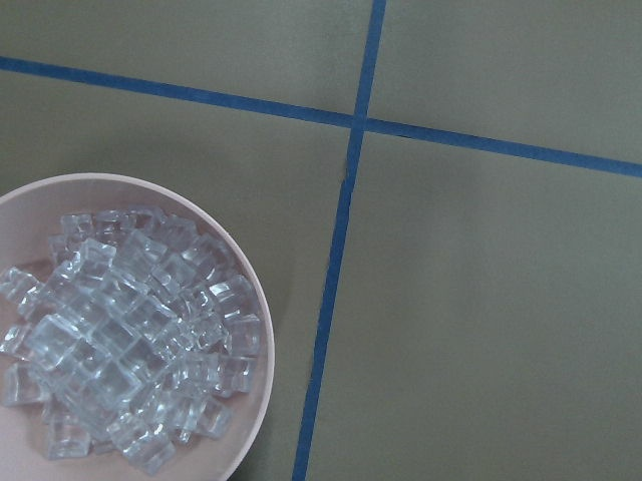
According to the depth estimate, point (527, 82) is 35.7 centimeters from the camera.
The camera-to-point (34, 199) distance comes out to 26.7 centimeters.
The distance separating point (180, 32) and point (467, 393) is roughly 35.3 centimeters.
